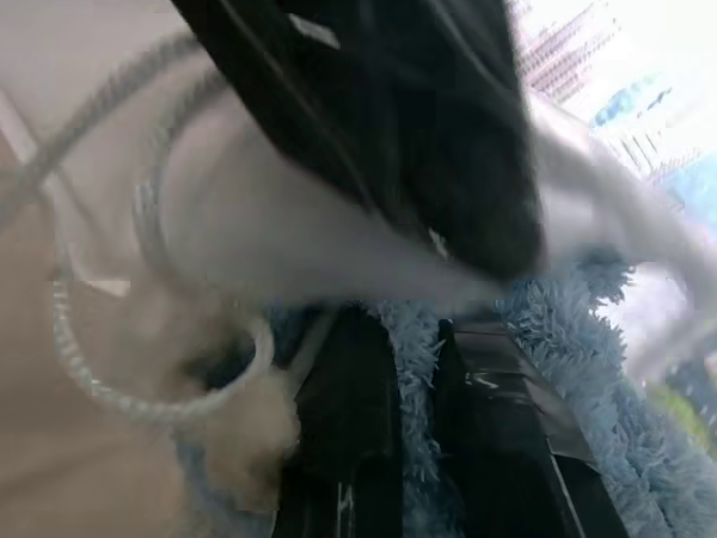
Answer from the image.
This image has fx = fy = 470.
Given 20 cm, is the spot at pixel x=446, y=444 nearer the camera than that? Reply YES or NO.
YES.
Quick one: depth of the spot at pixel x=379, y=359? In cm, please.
6.8 cm.
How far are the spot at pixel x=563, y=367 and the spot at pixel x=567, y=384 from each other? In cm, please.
0.3 cm.
